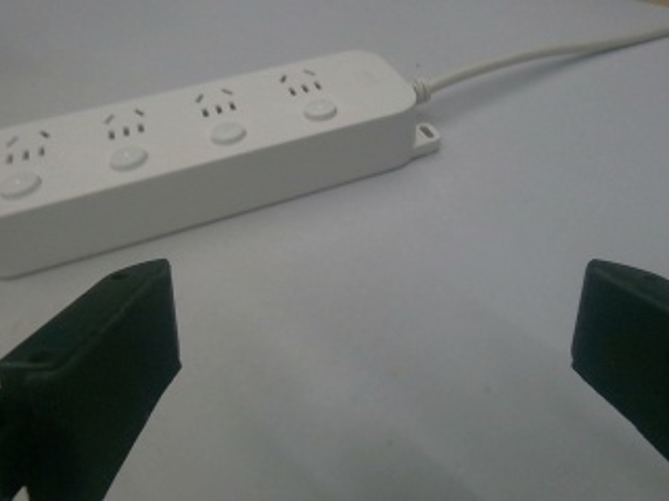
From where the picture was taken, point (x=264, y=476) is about 13.0 centimeters away.
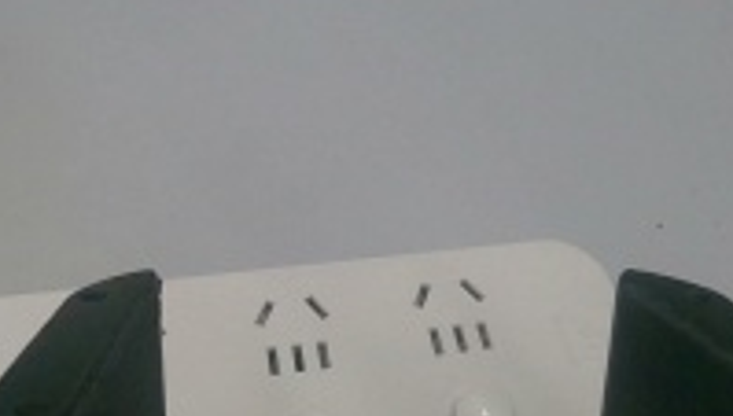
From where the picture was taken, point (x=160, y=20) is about 31.9 centimeters away.
